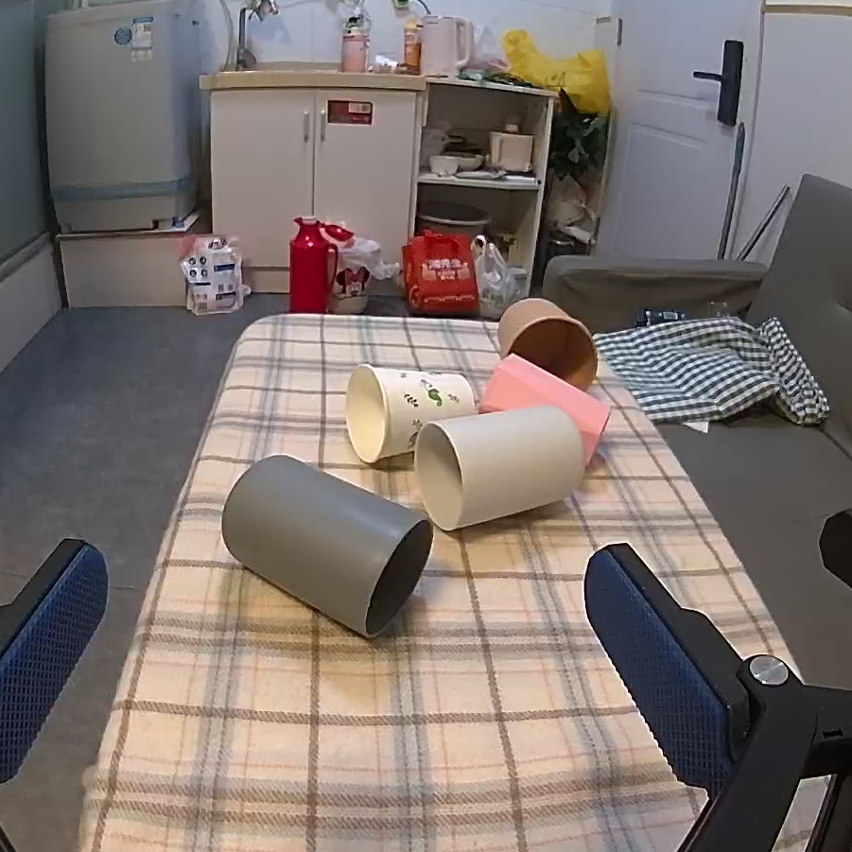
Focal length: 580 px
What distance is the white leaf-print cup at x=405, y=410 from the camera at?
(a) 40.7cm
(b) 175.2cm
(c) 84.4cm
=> a
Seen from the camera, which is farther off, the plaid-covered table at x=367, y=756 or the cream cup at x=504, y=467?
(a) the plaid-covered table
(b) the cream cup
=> b
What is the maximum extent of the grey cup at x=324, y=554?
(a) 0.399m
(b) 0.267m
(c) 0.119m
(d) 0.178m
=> c
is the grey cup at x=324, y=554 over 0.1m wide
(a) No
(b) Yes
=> a
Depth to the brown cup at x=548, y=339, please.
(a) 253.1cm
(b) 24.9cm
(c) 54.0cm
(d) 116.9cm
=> c
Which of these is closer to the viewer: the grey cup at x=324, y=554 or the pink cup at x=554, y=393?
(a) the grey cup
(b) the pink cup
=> a
